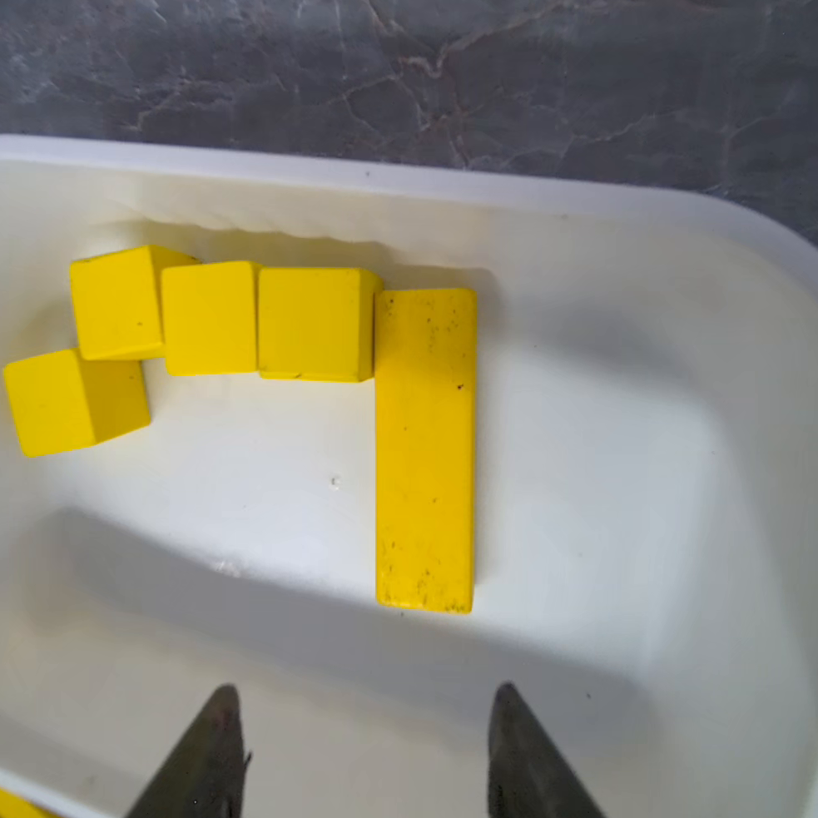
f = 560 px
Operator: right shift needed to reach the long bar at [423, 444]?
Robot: yes
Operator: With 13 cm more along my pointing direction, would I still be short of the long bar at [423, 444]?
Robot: no
